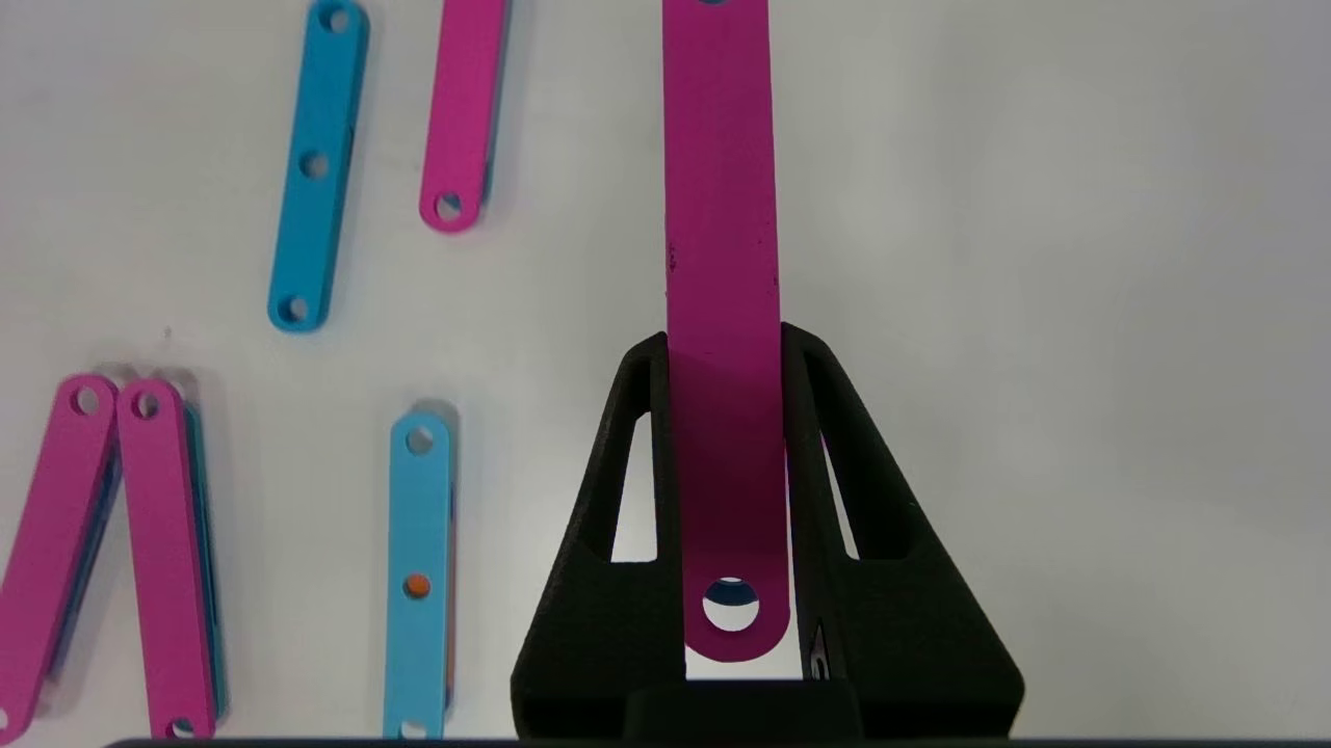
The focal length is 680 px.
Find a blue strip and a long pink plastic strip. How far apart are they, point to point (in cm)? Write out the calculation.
Blue strip: at (288, 289), depth: about 23.2 cm
Long pink plastic strip: at (76, 453), depth: about 22.8 cm
Gap in the image plane: about 9.0 cm
Depth gap = 23.2 - 22.8 = 0.4 cm
Straight-line distance = sqrt(gap in the image plane^2 + depth gap^2) = sqrt(9.0^2 + 0.4^2) = 9.0 cm
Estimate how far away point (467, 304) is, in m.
0.243
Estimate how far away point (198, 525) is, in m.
0.236
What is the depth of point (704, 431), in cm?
12.5
